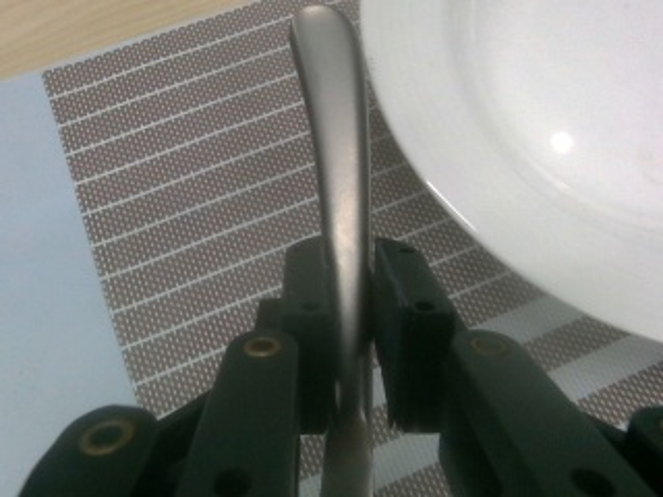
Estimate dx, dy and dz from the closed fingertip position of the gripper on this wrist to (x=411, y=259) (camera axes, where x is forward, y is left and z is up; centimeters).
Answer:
(-2.3, -1.3, 0.5)

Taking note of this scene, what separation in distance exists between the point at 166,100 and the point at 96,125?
0.028m

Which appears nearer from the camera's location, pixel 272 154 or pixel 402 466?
pixel 402 466

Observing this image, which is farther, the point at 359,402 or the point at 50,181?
the point at 50,181

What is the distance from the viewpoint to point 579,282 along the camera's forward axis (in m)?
0.126

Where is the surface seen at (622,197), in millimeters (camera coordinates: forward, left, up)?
(160, -100, 17)

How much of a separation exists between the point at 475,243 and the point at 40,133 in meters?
0.167

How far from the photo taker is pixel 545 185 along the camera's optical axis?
15.3 centimetres

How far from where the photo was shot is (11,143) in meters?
0.163

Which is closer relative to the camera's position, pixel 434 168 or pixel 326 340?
pixel 326 340

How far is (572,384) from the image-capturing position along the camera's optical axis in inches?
5.90

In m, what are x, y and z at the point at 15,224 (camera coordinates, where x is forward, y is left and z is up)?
(0.156, 0.115, 0.009)

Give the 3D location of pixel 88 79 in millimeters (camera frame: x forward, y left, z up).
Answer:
(171, 96, 66)

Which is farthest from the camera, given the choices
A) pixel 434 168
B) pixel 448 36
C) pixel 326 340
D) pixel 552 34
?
pixel 552 34

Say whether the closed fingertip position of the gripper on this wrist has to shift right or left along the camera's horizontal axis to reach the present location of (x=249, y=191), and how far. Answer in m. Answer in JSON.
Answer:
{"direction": "left", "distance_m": 0.033}

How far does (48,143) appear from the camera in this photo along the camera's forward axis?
0.537ft

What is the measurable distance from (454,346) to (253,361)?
1.24 inches

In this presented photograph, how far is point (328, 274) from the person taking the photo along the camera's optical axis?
0.293 feet

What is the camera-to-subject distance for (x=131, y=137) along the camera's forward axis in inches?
6.53

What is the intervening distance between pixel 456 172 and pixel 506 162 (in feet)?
0.072

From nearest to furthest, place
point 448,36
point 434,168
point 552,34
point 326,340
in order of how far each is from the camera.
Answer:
point 326,340
point 434,168
point 448,36
point 552,34

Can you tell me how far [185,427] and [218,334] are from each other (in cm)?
8.7

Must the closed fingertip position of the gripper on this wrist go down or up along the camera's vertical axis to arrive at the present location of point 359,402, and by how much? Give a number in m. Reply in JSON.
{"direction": "down", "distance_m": 0.024}

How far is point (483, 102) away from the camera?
6.23 inches

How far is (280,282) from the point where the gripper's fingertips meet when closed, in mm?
46

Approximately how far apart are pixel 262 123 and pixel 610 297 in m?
0.126

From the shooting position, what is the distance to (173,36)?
17.6cm
